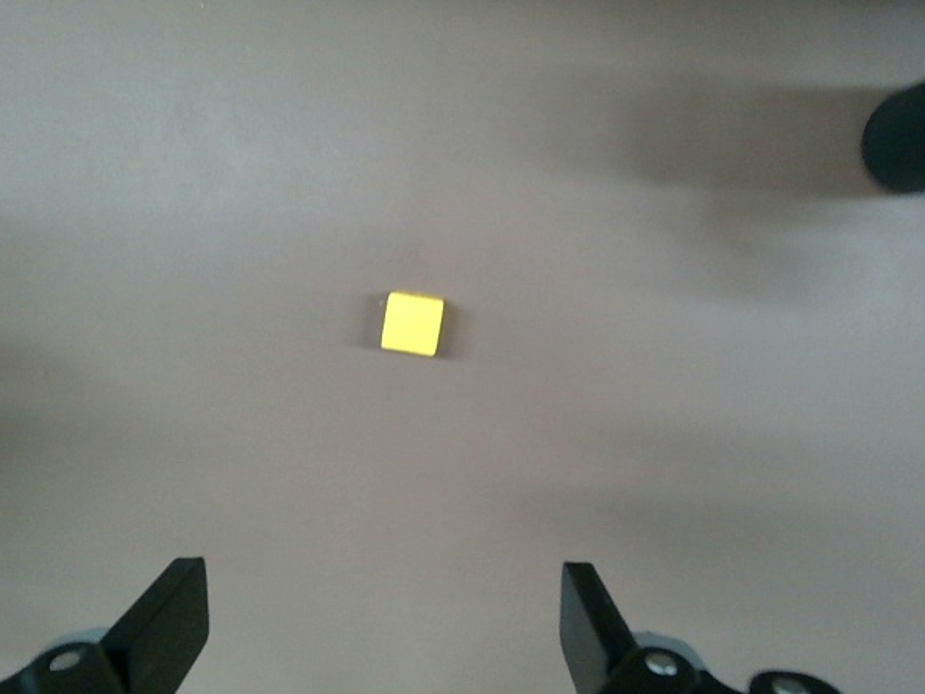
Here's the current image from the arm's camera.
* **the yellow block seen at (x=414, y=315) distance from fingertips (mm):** 396
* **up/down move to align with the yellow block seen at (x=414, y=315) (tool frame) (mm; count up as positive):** 53
